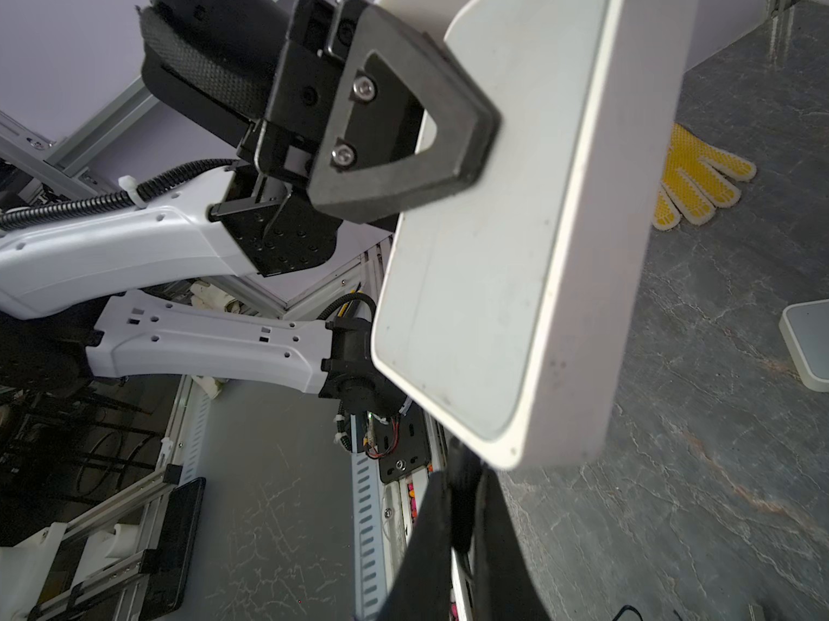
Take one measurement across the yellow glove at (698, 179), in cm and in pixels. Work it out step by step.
Real span ≈ 12.0 cm
Opposite edges: (673, 227), (715, 147)
Apparent span = √((715 - 673)² + (227 - 147)²) = 90 px
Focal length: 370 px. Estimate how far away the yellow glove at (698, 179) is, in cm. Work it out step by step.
Depth = focal length × real span / apparent span = 370 × 12.0 / 90 = 49.3 cm
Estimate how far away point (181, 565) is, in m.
0.534
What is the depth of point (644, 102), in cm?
6.6
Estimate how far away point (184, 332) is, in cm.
33.8
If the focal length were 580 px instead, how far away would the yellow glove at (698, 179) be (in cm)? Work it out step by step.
Depth = focal length × real span / apparent span = 580 × 12.0 / 90 = 77.3 cm
